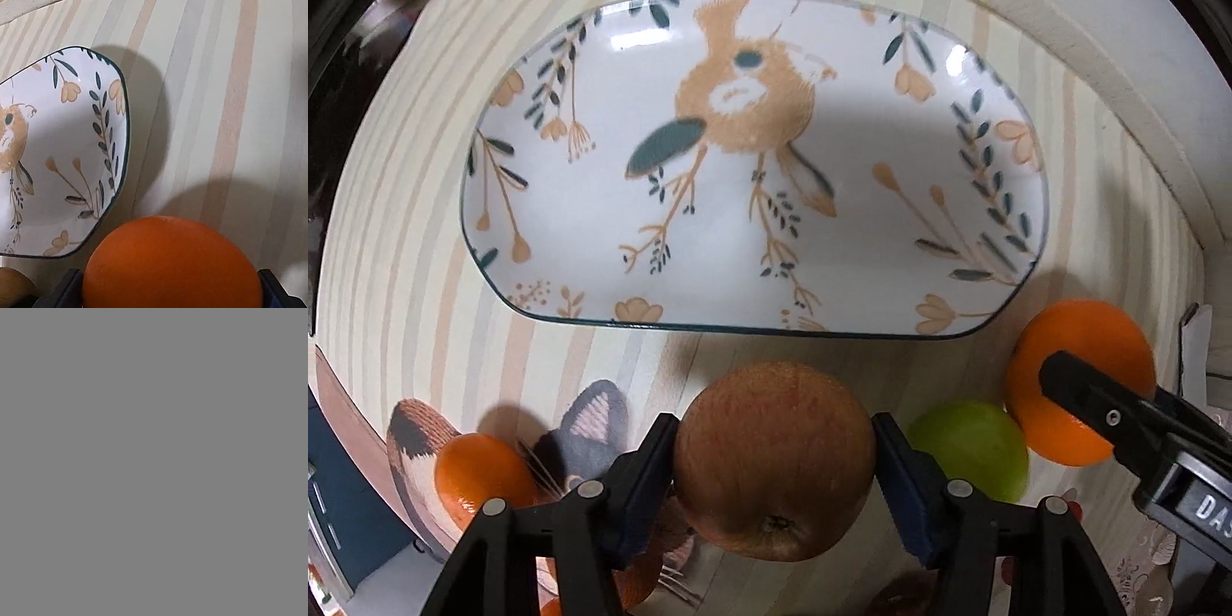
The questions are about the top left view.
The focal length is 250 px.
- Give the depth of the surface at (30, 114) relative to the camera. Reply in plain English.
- The scene depth at the surface at (30, 114) is 20 cm.
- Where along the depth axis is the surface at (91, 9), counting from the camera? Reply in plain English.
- The surface at (91, 9) lies at roughly 22 cm from the camera.
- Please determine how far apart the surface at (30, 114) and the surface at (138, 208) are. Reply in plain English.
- The real-world distance between the surface at (30, 114) and the surface at (138, 208) is approximately 13 cm.
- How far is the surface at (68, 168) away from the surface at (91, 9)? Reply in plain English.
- The distance of the surface at (68, 168) from the surface at (91, 9) is about 17 cm.
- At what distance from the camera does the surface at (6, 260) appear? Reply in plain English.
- The surface at (6, 260) is at a depth of 20 cm.
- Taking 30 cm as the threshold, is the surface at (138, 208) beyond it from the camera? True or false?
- False
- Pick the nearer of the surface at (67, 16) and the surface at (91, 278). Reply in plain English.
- For the surface at (67, 16) versus the surface at (91, 278), closer to the camera is the surface at (91, 278).
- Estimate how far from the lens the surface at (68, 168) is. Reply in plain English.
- The surface at (68, 168) is at a depth of 17 cm.
